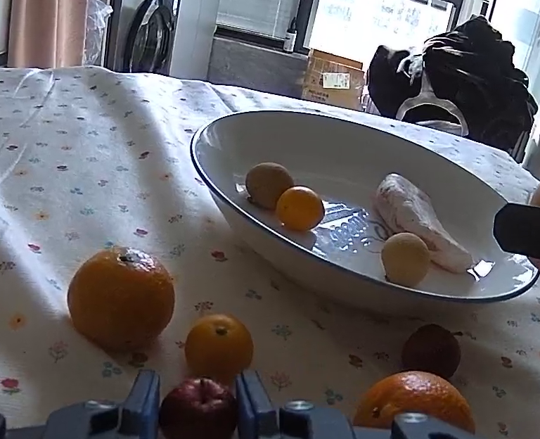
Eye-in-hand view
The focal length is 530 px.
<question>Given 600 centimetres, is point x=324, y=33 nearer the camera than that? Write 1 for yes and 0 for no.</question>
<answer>1</answer>
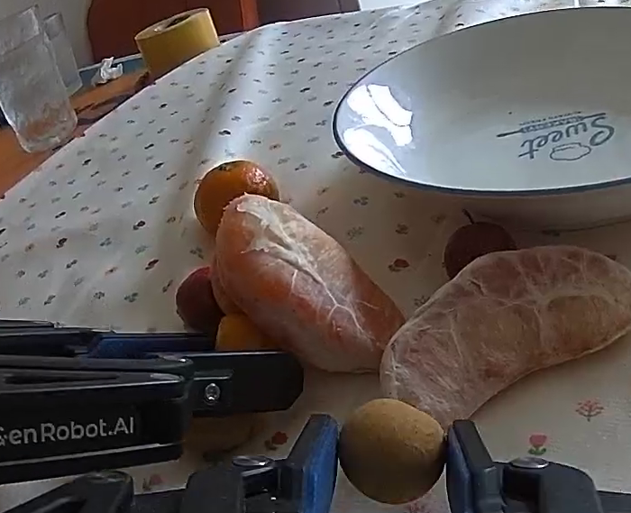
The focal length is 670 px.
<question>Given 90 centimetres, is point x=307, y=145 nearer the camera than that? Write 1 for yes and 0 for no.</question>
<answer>1</answer>
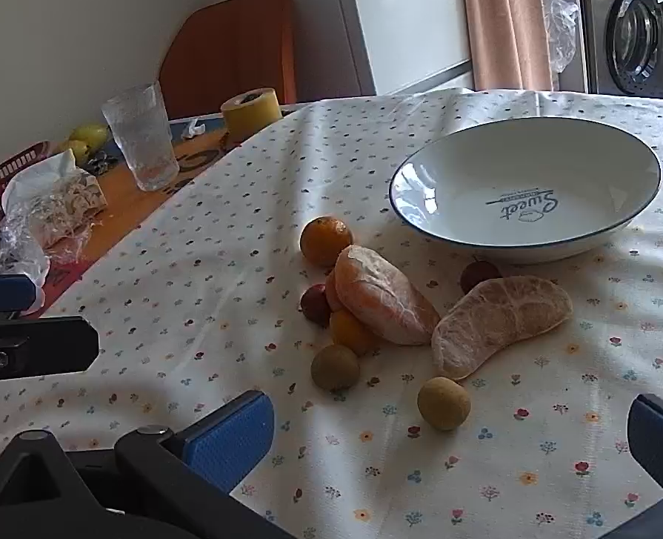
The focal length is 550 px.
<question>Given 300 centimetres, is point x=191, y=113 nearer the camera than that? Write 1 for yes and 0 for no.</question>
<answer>1</answer>
